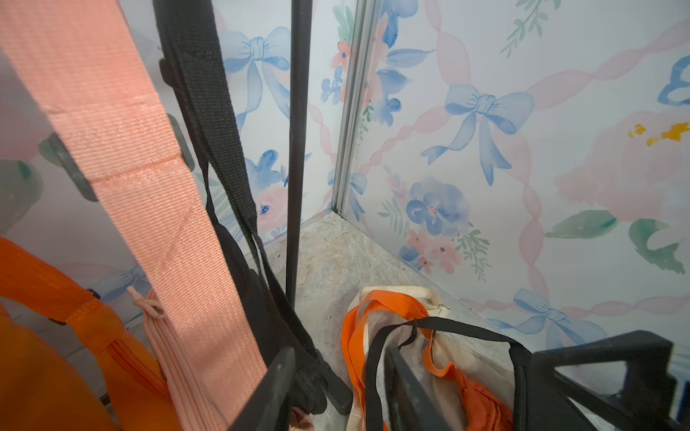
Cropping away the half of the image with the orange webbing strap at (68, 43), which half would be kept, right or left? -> Right
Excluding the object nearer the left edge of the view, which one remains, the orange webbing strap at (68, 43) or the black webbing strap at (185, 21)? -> The black webbing strap
